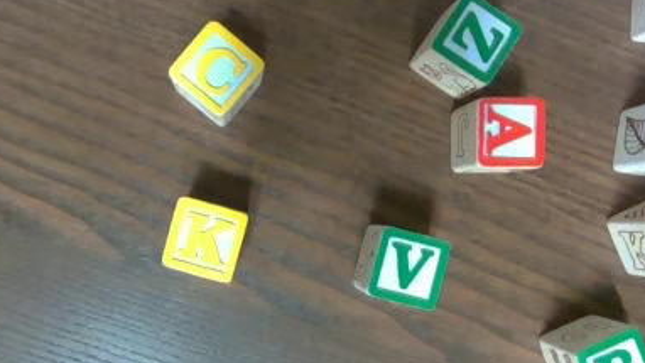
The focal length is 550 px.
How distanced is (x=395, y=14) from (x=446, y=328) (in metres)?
0.151

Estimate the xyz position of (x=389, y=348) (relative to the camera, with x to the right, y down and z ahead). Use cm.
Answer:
(3.1, 8.0, 26.2)

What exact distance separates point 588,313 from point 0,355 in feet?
0.925

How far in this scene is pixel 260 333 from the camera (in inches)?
9.97

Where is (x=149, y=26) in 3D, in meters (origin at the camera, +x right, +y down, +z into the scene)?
(-0.081, -0.072, 0.255)

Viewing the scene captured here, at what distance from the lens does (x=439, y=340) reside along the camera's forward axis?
266 mm

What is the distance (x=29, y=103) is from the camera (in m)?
0.243

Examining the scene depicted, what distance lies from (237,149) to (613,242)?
0.615 feet

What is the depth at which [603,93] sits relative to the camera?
0.287 meters

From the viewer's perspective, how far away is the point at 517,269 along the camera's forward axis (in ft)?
0.900

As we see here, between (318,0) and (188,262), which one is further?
(318,0)

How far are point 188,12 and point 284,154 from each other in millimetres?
80

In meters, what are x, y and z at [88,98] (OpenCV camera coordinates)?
(-0.109, -0.039, 0.248)

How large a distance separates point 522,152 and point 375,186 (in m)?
0.064

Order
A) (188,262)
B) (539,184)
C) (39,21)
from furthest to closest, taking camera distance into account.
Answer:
1. (539,184)
2. (39,21)
3. (188,262)

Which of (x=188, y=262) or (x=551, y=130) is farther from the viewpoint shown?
(x=551, y=130)

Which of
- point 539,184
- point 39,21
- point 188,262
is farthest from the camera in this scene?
point 539,184

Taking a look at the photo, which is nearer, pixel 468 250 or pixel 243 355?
pixel 243 355

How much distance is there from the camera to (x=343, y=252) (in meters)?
0.262

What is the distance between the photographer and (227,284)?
0.252 meters

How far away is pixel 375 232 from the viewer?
0.810 feet

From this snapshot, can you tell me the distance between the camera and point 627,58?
29.0cm

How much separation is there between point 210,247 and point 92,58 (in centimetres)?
10.8
